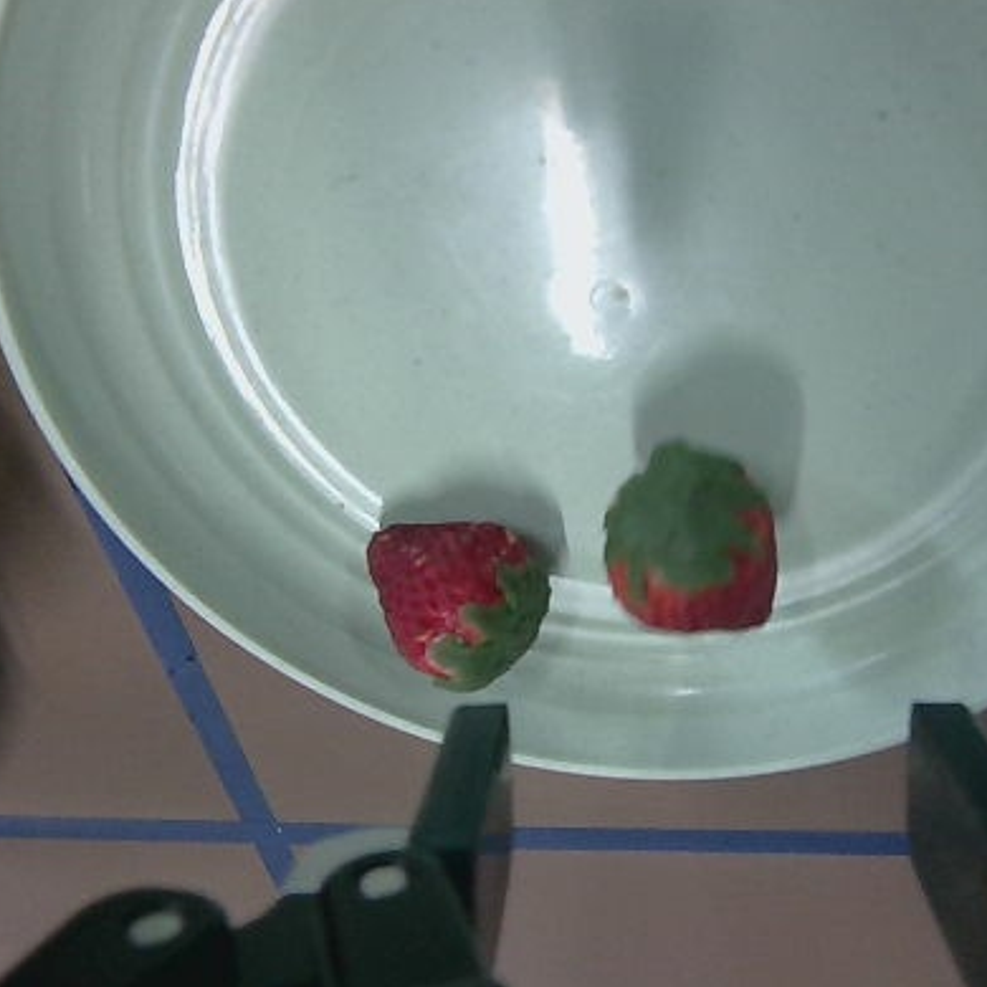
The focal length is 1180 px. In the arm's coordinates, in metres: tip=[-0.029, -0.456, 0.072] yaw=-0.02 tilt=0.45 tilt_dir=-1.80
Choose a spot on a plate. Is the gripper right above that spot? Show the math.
Plate: pixel (408, 191)
Spot straight below the gripper: (731, 493)
Error right in the image ≈ -0.053 m
Error up in the image ≈ 0.049 m
Image right, in the arm's axes = (cos(yaw), sin(yaw)) = (cos(-0.02), sin(-0.02)) = (1.000, -0.020)
Image up, in the arm's axes = (-sin(yaw), cos(yaw)) = (0.020, 1.000)
Move = error right * image right + error up * image up = -0.053 * (1.000, -0.020) + 0.049 * (0.020, 1.000) = (-0.052, 0.050) m
Target = tip + move = (-0.029, -0.456) + (-0.052, 0.050) = (-0.081, -0.406) m
Length of the move = sqrt((-0.052)^2 + 0.050^2) = 0.072 m
Lined up (within 0.02 m)? 0.072 >= 0.02, so no
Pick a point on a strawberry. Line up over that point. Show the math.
Strawberry: pixel (689, 522)
Spot straight below the gripper: (731, 493)
Error right in the image ≈ -0.007 m
Error up in the image ≈ -0.003 m
Image right, in the arm's axes = (cos(yaw), sin(yaw)) = (cos(-0.02), sin(-0.02)) = (1.000, -0.020)
Image up, in the arm's axes = (-sin(yaw), cos(yaw)) = (0.020, 1.000)
Move = error right * image right + error up * image up = -0.007 * (1.000, -0.020) + (-0.003) * (0.020, 1.000) = (-0.007, -0.003) m
Target = tip + move = (-0.029, -0.456) + (-0.007, -0.003) = (-0.036, -0.459) m
Length of the move = sqrt((-0.007)^2 + (-0.003)^2) = 0.008 m
Lined up already (within 0.02 m)? 0.008 < 0.02, so yes
